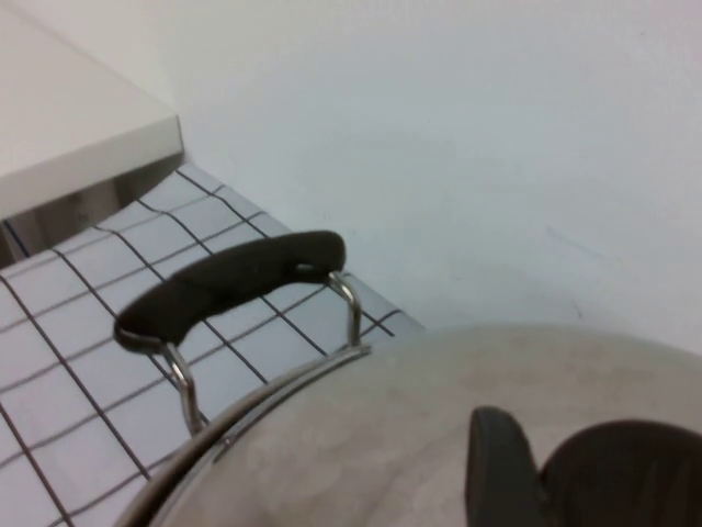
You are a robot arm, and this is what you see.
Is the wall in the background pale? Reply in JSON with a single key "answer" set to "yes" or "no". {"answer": "yes"}
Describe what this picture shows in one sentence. A round, pale metallic lidded pot with a black side handle on metal brackets sits on a white surface with dark grid lines, in front of a pale wall.
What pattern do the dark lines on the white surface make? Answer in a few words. A grid of squares
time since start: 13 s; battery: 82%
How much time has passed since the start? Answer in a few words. 13 s
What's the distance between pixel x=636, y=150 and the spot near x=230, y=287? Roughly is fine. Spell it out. Seventeen centimetres
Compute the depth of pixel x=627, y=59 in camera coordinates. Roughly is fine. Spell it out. Twenty-five centimetres
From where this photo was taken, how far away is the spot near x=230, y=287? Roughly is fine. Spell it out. Twenty-one centimetres
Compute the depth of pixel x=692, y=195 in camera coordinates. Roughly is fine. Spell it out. Twenty-five centimetres
